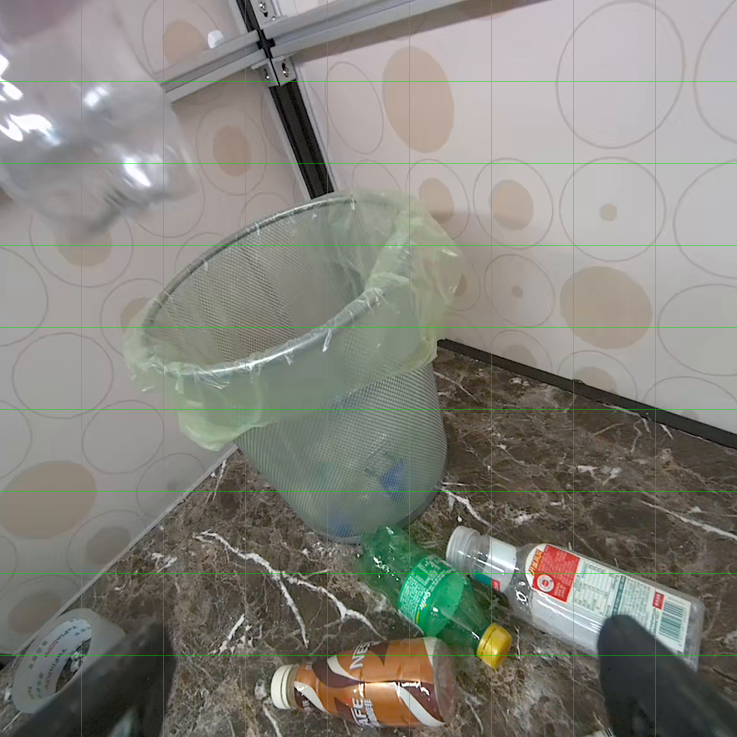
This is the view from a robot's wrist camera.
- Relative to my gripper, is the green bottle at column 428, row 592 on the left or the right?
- Right
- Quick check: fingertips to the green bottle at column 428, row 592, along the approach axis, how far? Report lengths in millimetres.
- Approx. 212 millimeters
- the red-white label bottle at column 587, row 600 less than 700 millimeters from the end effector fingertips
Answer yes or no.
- Yes
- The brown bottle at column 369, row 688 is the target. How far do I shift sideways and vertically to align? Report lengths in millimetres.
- Left by 12 millimeters, down by 269 millimeters
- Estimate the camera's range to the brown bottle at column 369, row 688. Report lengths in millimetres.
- Approx. 353 millimeters
